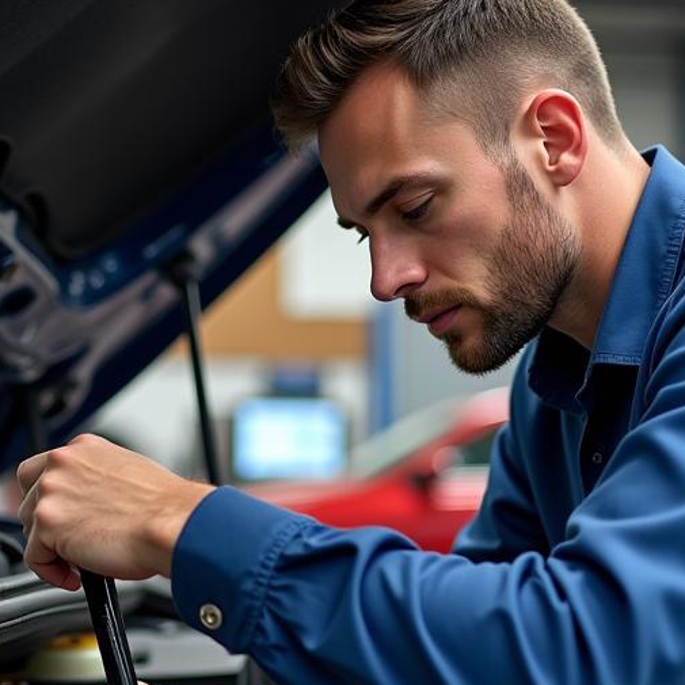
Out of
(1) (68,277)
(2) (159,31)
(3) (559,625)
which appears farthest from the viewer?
(1) (68,277)

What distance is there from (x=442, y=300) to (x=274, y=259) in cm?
1050

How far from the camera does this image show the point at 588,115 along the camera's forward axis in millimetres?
1328

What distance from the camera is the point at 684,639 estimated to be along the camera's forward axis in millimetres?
837

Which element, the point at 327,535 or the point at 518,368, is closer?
the point at 327,535

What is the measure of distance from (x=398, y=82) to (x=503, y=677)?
0.60 meters

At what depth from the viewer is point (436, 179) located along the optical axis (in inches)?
46.9

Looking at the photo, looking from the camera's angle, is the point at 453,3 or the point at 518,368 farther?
the point at 518,368

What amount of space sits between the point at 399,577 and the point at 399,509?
4714 mm

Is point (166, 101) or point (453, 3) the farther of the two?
point (166, 101)

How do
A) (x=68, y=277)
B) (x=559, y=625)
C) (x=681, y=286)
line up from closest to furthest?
(x=559, y=625) → (x=681, y=286) → (x=68, y=277)

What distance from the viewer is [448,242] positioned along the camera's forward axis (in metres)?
1.22

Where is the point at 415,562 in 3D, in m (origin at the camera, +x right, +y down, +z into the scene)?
(0.05, 0.15, 0.90)

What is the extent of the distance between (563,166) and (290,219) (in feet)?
2.54

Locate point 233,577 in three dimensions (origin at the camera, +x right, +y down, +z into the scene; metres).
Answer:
(-0.08, 0.16, 0.93)

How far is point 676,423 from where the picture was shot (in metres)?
0.93

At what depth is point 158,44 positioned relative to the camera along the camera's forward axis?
4.94 ft

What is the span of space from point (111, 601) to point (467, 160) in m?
0.49

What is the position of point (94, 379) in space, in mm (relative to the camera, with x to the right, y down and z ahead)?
(-379, 57, 2055)

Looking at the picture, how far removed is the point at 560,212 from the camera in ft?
4.13

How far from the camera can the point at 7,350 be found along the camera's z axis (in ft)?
5.85

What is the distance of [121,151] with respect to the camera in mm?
1656

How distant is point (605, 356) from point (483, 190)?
19cm
